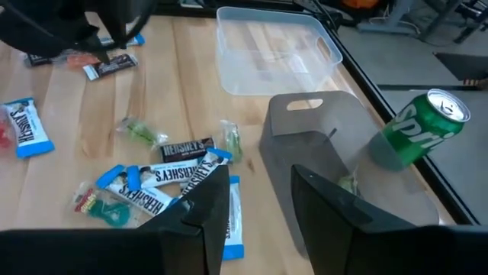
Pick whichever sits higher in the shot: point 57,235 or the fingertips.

the fingertips

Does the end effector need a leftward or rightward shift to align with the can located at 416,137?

right

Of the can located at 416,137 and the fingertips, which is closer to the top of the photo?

the can located at 416,137

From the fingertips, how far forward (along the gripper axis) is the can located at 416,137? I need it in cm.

20.2

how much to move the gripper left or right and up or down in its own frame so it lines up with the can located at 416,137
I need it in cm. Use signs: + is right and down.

[21.5, 5.9]

